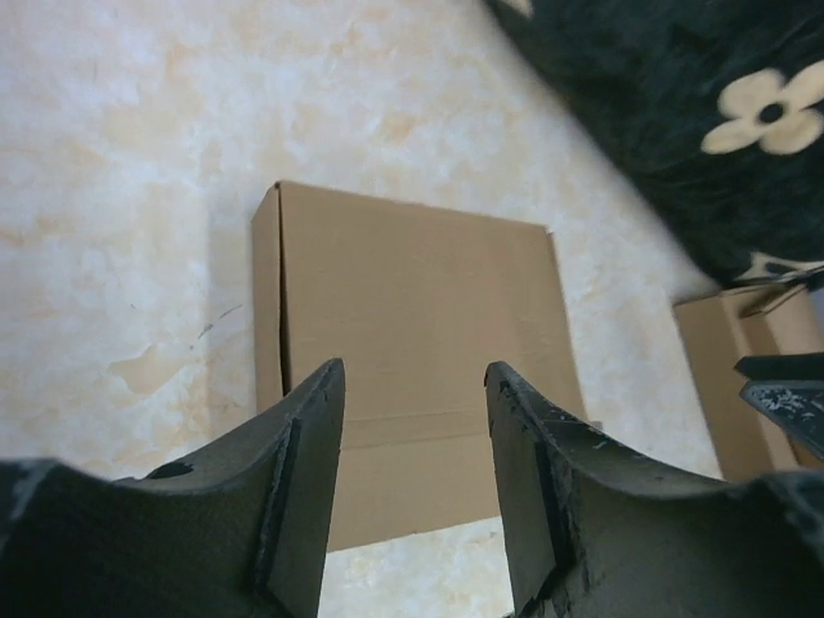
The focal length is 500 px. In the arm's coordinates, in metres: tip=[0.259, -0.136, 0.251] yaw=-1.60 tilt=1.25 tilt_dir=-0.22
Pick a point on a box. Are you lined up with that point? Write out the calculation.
Box: pixel (421, 295)
Where the gripper would land if lowered straight down: (254, 435)
Offset right in the picture ≈ 0.100 m
Offset up in the picture ≈ 0.102 m
Picture right, in the arm's axes = (cos(yaw), sin(yaw)) = (cos(-1.60), sin(-1.60)) = (-0.029, -1.000)
Picture up, in the arm's axes = (-sin(yaw), cos(yaw)) = (1.000, -0.029)
Move = offset right · picture right + offset up · picture up = 0.100 · (-0.029, -1.000) + 0.102 · (1.000, -0.029) = (0.099, -0.103) m
Target = tip + move = (0.259, -0.136) + (0.099, -0.103) = (0.358, -0.239) m
Distance to move = √(0.099² + (-0.103)²) = 0.143 m
Lined up (within 0.02 m)? 0.143 ≥ 0.02, so no
